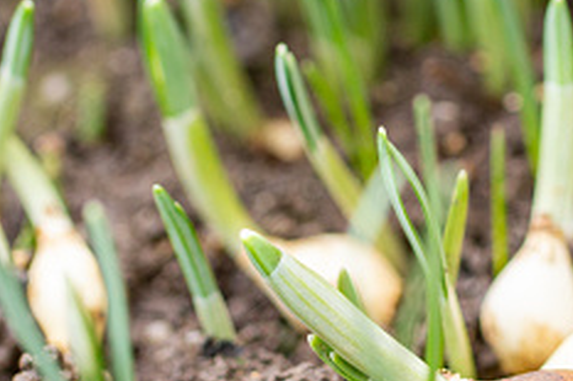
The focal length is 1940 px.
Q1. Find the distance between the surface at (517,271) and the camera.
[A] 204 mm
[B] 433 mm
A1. B

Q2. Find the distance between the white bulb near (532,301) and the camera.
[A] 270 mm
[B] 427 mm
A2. B

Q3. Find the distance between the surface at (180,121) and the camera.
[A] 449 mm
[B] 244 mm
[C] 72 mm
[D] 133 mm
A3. A

